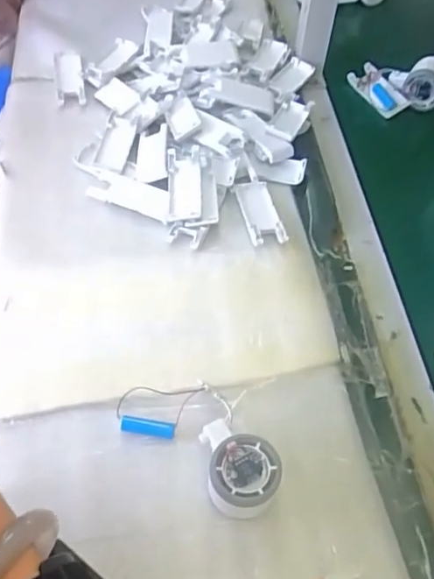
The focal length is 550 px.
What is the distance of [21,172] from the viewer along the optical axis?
2.231 feet

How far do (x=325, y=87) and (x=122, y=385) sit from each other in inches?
23.17

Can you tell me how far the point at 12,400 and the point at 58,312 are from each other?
0.339ft

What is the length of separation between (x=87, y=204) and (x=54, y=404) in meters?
0.255

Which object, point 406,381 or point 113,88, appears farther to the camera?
point 113,88

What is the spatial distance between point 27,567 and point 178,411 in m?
0.267

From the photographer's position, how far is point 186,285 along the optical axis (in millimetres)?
595

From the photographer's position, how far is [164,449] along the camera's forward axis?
494mm

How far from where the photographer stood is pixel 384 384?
0.549 meters

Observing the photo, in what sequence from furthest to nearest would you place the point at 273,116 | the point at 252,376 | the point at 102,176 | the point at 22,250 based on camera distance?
the point at 273,116 → the point at 102,176 → the point at 22,250 → the point at 252,376

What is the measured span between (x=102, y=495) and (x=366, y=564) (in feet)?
0.757

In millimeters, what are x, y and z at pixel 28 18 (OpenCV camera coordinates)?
(-294, -420, 893)

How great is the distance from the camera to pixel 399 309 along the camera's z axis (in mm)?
618

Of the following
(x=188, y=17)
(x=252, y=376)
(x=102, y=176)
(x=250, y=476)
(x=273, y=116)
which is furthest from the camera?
(x=188, y=17)

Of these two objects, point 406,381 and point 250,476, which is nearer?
point 250,476

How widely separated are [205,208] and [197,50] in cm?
30.9

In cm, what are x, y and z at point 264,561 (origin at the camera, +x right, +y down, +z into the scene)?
(4.0, 22.5, 44.1)

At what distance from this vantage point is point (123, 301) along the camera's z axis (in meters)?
0.580

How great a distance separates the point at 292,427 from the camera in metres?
0.511

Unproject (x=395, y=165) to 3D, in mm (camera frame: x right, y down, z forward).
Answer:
(262, -180, 821)

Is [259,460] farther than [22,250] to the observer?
No

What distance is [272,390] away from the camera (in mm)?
534

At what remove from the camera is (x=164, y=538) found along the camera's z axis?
451mm
